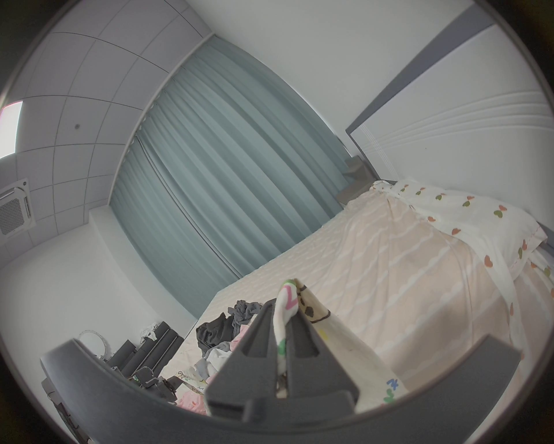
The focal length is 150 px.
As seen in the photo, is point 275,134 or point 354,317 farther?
point 275,134

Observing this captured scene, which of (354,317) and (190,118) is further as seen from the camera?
(190,118)

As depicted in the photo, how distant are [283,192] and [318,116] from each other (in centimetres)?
77.1

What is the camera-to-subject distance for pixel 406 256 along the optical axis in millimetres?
277

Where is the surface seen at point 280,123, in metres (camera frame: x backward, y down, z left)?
(-1.224, -0.911, -0.035)

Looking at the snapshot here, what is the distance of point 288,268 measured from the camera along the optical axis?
0.922 meters

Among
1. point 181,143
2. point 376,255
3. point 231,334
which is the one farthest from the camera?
point 181,143

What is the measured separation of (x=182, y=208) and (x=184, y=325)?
6.762ft

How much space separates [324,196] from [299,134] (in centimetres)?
62.8

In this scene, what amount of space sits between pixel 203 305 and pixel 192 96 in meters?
2.928

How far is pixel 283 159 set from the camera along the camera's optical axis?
1316mm

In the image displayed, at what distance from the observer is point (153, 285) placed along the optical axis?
2017 millimetres

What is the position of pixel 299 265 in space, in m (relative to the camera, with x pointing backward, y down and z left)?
(-0.860, 0.254, -0.135)

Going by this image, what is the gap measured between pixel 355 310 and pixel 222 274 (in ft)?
5.752

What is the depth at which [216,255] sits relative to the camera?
1.700m

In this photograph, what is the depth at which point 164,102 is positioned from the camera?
126.9cm

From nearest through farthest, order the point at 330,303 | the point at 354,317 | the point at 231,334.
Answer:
the point at 354,317
the point at 330,303
the point at 231,334

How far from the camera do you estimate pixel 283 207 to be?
1.414 meters

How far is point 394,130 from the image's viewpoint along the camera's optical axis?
452 millimetres

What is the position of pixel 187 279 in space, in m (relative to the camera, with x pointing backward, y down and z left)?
(-1.974, 0.867, 1.359)

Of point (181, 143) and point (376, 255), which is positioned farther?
point (181, 143)

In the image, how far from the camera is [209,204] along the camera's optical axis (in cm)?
152.9

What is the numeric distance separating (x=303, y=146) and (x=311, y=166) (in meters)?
0.199
